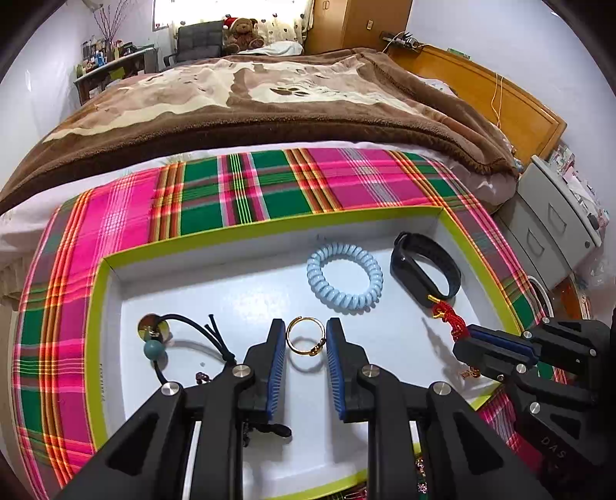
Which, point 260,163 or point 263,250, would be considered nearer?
point 263,250

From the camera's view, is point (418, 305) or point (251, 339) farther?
point (418, 305)

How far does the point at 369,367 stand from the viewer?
7.9 centimetres

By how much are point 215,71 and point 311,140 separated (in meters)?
0.868

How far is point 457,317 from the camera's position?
126mm

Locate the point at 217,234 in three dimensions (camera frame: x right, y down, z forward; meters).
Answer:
(-0.054, -0.019, 0.140)

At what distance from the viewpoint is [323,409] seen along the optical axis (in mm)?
115

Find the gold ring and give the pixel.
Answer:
[304, 340]

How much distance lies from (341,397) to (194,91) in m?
0.838

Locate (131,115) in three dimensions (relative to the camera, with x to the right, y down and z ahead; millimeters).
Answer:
(-469, -403, 414)

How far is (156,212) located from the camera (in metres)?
0.181

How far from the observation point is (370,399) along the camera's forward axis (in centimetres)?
6.8

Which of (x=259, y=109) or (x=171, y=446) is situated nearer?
(x=171, y=446)

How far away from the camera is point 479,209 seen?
24.7cm

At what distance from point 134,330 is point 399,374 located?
17.5 cm

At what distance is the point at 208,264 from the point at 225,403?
10.9 cm

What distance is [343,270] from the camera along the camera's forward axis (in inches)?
6.64

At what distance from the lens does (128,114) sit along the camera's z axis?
418 millimetres

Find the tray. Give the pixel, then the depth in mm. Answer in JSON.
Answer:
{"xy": [246, 285], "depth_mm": 153}
